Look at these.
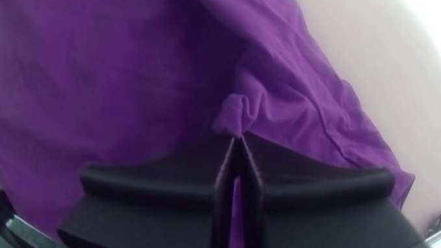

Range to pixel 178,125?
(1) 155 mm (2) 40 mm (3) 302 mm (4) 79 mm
(1) 155 mm
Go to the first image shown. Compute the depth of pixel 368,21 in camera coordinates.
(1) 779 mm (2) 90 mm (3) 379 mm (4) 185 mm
(4) 185 mm
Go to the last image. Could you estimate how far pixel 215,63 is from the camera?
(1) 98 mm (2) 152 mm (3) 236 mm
(2) 152 mm
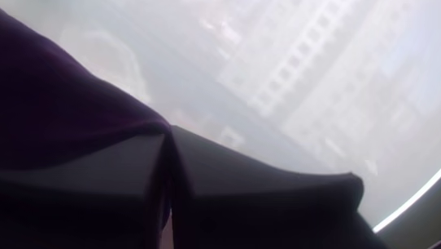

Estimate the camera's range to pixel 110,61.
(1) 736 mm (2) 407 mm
(1) 736 mm
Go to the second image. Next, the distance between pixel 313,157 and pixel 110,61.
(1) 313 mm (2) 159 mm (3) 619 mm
(3) 619 mm
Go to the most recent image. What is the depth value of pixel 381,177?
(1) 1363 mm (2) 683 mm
(2) 683 mm
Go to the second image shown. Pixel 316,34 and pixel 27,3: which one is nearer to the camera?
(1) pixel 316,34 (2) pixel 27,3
(1) pixel 316,34
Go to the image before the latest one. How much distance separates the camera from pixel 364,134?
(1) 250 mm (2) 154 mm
(2) 154 mm
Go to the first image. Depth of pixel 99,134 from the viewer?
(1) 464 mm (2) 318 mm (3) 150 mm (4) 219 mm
(3) 150 mm
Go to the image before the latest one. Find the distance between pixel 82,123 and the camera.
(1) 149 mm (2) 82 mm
(1) 149 mm
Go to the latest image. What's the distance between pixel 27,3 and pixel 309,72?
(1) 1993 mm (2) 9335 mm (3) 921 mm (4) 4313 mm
(3) 921 mm
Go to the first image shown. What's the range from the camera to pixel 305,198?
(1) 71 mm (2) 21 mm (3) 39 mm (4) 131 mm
(3) 39 mm
